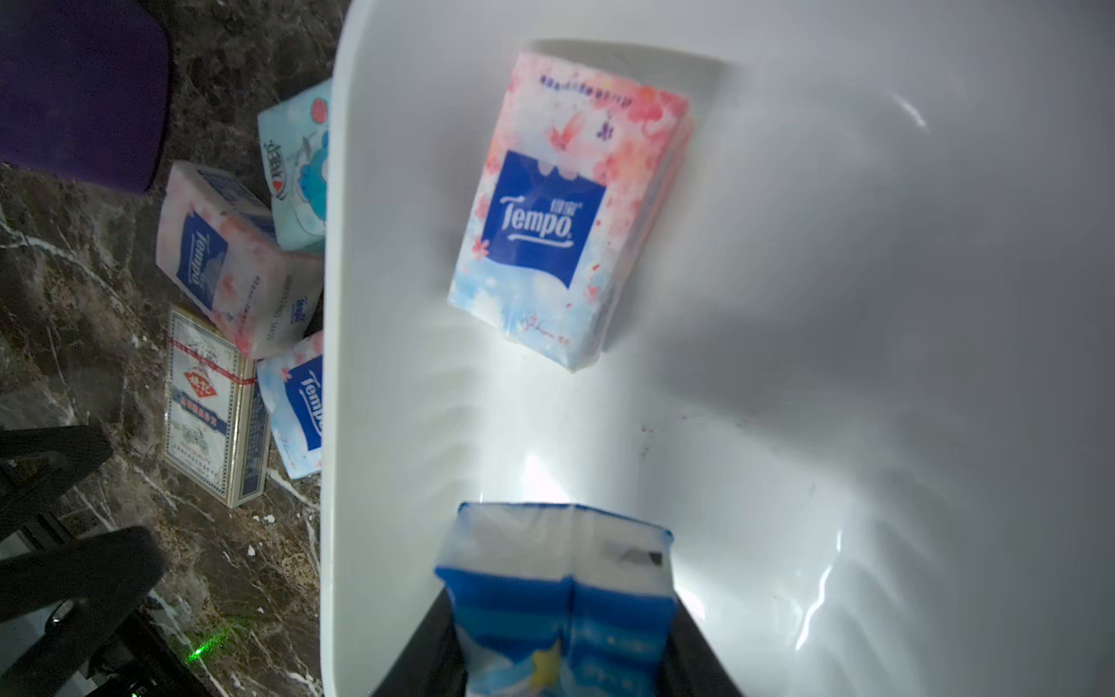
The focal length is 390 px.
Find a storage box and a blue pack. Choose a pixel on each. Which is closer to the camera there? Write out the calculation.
Storage box: at (845, 362), depth ≈ 11.9 cm
Blue pack: at (561, 568), depth ≈ 6.7 cm
Comparison: 6.7 < 11.9
Closer to the camera: blue pack
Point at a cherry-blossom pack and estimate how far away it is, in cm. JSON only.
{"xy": [561, 211], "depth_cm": 10.9}
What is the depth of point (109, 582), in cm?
9.6
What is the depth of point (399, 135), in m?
0.108
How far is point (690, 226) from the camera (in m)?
0.129
